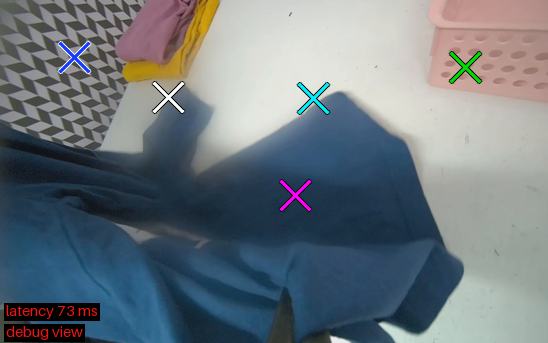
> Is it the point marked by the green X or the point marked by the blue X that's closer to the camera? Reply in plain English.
The point marked by the green X sits closer.
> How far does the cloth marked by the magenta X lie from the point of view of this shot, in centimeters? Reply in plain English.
About 25.3 cm.
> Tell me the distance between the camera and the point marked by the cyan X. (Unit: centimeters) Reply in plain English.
Its depth is about 29.1 cm.
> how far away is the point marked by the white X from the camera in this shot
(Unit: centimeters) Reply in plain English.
Estimated at 43.9 cm.
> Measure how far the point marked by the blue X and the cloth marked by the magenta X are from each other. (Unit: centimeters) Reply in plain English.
Estimated: 67.1 cm.
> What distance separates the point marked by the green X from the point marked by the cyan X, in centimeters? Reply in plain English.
Somewhere around 16.2 cm.
